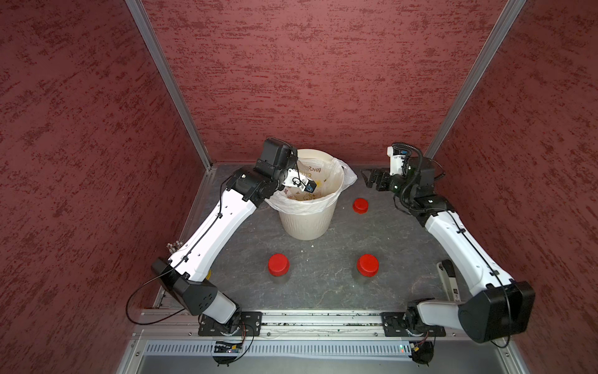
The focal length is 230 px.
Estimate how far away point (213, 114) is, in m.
1.040
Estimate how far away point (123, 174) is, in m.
0.691
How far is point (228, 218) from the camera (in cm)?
44.4
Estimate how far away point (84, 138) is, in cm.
57.0
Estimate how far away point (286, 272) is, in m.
0.774
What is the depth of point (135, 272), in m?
0.748
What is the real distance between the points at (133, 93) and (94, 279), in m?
0.564
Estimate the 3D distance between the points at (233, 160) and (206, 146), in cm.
15.4
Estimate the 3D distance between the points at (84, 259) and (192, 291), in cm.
39.7
